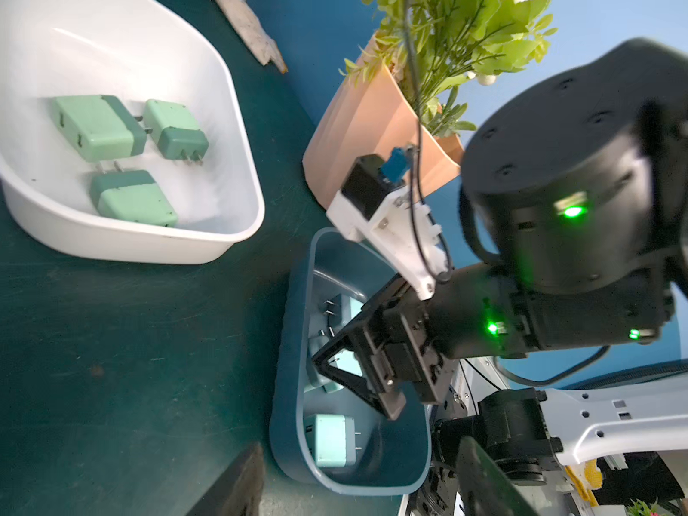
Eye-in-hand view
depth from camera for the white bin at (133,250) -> 210 mm
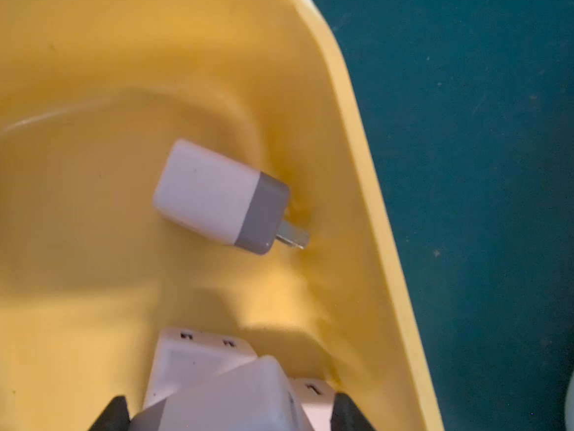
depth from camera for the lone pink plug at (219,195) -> 119 mm
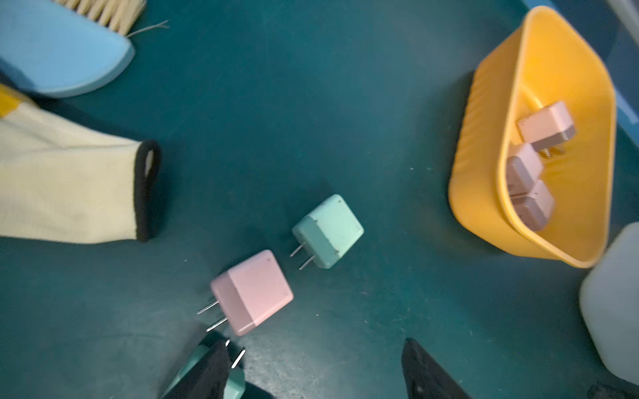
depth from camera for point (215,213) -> 175 mm
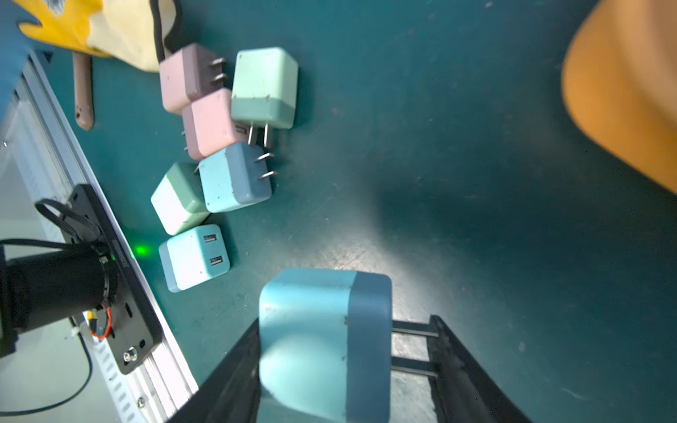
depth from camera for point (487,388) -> 66 mm
